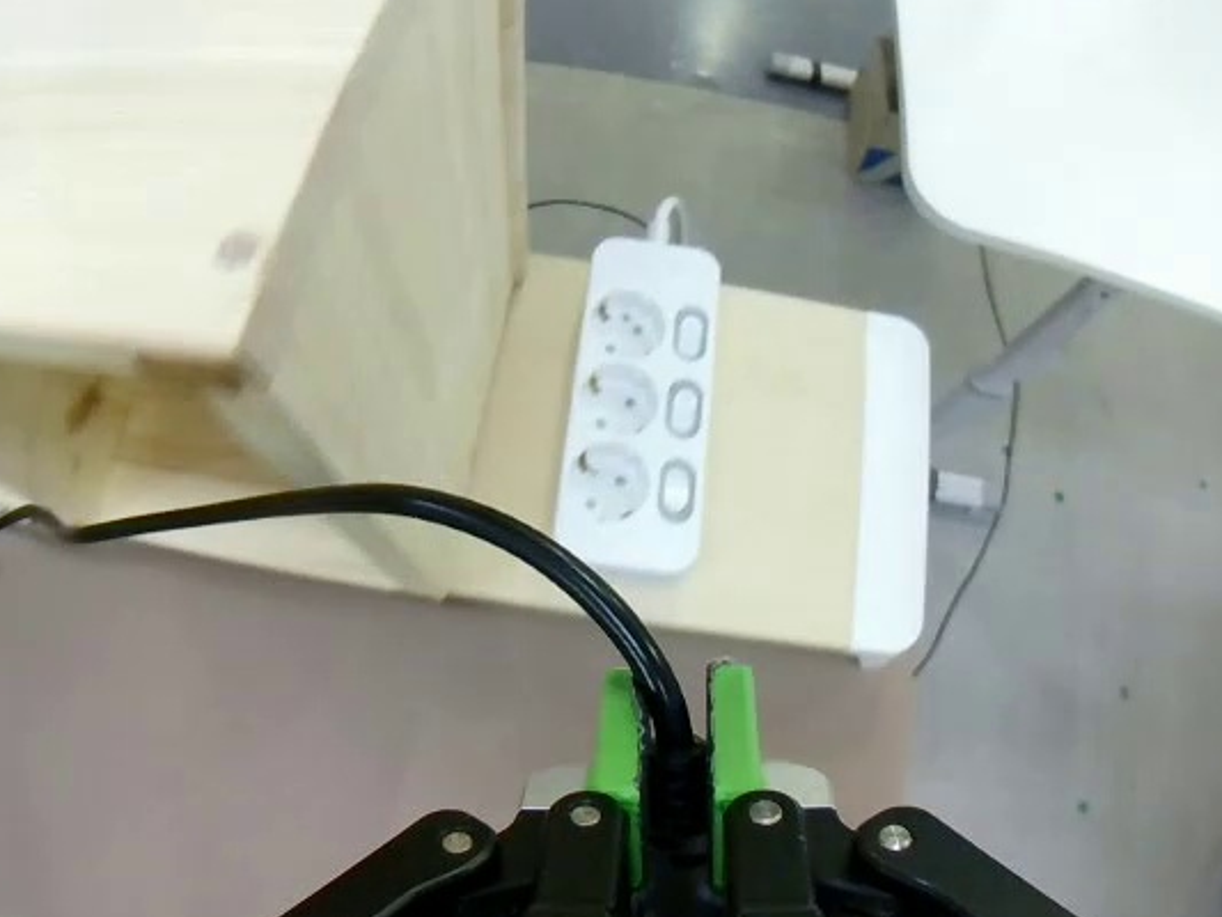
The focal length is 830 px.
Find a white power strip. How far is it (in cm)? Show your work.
Pixel: (631, 484)
Endpoints: (571, 400), (710, 412)
Size in the image = √((710 - 571)² + (412 - 400)²) = 140 px
Real size ≈ 6.9 cm
Distance = focal length × real size / size in the image = 830 × 6.9 / 140 = 40.9 cm
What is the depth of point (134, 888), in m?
0.380
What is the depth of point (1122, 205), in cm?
62.7
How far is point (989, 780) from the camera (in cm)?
132.8
